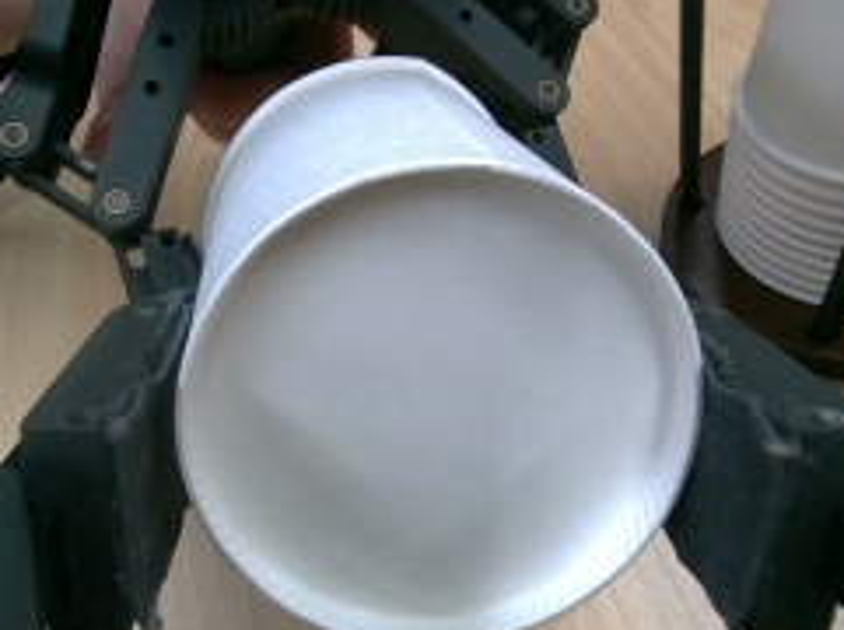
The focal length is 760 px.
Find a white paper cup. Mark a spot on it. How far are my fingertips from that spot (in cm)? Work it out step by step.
Where the fingertips would meet: at (408, 348), depth ~ 11.2 cm
White paper cup: at (439, 369), depth ~ 8.0 cm
Ahead = object depth - fingertip depth = 8.0 - 11.2 = -3.2 cm
Right of the fingertips ~ 0.1 cm
Down from the fingertips ~ 0.0 cm
Total distance = sqrt(ahead**2 + right**2 + down**2) = sqrt((-3.2)**2 + 0.1**2 + 0.0**2) = 3.2 cm
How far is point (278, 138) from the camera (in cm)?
9.7
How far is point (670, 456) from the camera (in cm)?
8.3
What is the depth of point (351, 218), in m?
0.07
